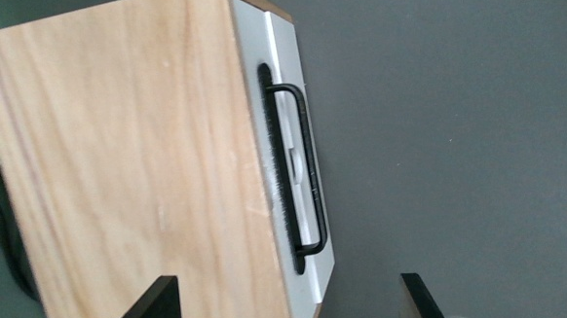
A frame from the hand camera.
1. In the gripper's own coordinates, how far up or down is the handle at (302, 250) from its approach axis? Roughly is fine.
The up/down offset of the handle at (302, 250) from the tool axis, in the tool frame, is 5 cm down.
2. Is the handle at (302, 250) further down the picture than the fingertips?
No.
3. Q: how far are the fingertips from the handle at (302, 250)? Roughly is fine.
The fingertips are 20 cm from the handle at (302, 250).
